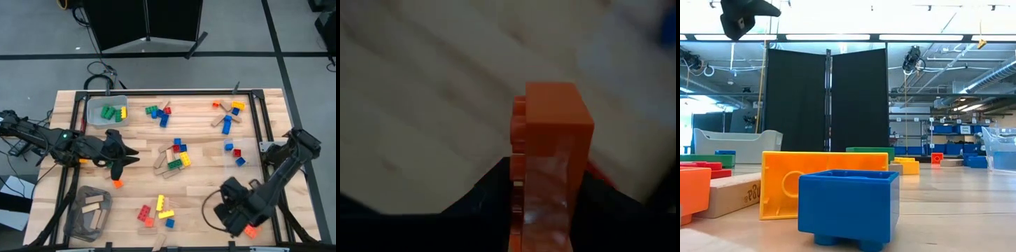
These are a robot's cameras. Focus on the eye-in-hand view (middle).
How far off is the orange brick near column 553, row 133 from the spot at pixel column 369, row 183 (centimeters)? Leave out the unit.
25.7
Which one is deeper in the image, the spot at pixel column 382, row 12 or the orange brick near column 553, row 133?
spot at pixel column 382, row 12
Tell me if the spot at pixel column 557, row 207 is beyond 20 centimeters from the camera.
no
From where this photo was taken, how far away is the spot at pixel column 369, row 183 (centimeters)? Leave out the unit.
25.3
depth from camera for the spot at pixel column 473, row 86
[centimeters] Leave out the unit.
24.2
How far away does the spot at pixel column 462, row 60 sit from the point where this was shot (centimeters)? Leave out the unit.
23.8
